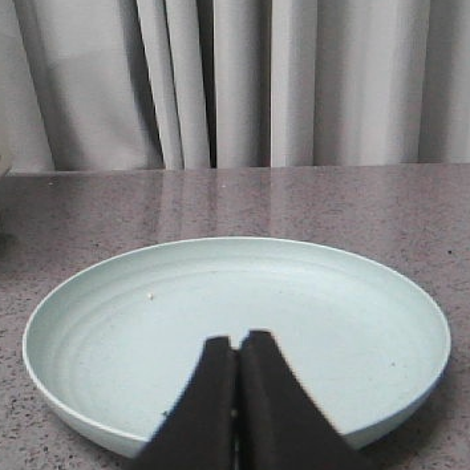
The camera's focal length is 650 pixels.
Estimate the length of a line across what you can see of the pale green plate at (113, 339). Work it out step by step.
True size ~ 19.2 cm
Opposite edges: (23, 353), (449, 335)
Size in the image = sqrt((449 - 23)**2 + (353 - 335)**2) = 426 px
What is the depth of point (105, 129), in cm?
69.3
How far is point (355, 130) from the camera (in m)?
0.71
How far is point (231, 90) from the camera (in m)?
0.67
